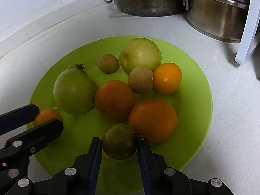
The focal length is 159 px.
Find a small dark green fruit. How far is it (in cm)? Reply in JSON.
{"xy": [119, 141], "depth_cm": 10.8}
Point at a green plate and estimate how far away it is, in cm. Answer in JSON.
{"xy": [194, 86], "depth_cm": 16.3}
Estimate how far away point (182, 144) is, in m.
0.128
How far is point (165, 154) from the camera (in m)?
0.127
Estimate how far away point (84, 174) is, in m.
0.077
